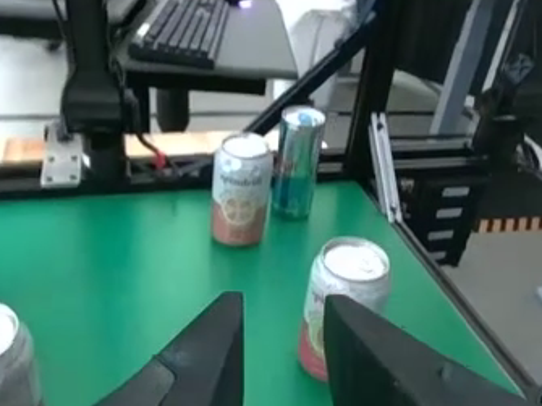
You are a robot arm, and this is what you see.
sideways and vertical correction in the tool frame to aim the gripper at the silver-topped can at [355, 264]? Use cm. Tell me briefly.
The gripper should go 8.2 cm right and 11.7 cm down.
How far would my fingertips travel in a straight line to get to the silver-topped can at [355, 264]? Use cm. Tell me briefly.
The gap is 31.8 cm.
